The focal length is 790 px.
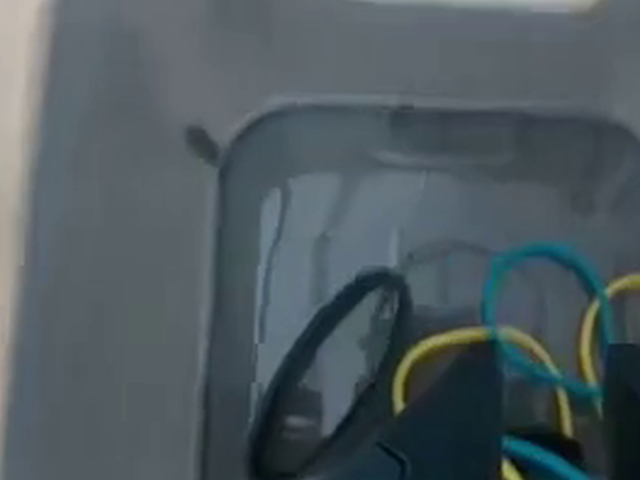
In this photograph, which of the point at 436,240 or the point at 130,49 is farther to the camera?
the point at 436,240

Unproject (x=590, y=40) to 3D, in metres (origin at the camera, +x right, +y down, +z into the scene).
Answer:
(0.059, -0.044, 0.166)

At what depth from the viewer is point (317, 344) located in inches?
7.98

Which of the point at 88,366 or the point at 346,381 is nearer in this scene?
the point at 88,366

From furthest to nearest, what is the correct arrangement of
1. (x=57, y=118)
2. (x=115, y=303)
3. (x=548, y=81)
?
1. (x=548, y=81)
2. (x=115, y=303)
3. (x=57, y=118)

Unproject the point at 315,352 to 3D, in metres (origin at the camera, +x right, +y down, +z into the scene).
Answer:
(0.000, 0.028, 0.203)

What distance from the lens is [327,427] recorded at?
0.654ft

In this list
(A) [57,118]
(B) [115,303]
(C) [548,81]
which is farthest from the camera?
(C) [548,81]

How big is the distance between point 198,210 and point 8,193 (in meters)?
0.052

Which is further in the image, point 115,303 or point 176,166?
point 176,166

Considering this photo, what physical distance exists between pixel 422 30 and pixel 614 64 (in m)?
0.045

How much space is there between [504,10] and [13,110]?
5.31 inches

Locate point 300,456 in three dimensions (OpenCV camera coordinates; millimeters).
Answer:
(-4, 54, 198)

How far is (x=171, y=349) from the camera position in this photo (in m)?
0.191

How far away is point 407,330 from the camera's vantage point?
201 mm

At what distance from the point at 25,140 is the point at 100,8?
0.089 metres

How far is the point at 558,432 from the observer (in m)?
0.189

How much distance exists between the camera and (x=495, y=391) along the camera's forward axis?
0.088m

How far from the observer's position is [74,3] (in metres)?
0.140

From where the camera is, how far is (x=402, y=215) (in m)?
0.206

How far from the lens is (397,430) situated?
0.255ft

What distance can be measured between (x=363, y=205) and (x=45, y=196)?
0.086 m
